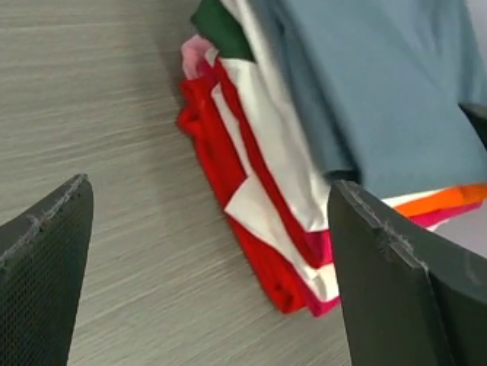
the blue cloth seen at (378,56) depth estimate: 0.438 m
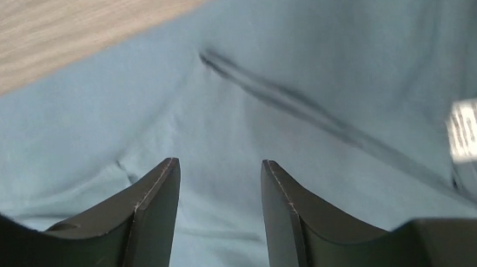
the small white neck label depth estimate: 0.167 m
